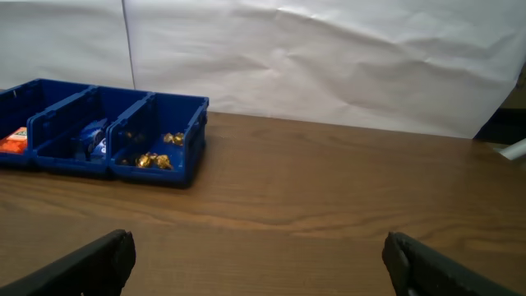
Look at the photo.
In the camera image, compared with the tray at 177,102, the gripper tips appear lower.
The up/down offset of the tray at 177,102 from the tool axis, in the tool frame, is 7.2 centimetres down.
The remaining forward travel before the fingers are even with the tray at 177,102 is 36.9 centimetres.
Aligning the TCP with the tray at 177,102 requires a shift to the left.
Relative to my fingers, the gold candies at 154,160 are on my left.
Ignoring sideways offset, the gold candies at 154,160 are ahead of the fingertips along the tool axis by 26.9 centimetres.
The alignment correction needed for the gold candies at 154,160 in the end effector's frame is 16.5 centimetres left and 12.9 centimetres down.
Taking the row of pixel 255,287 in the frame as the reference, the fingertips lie above it.
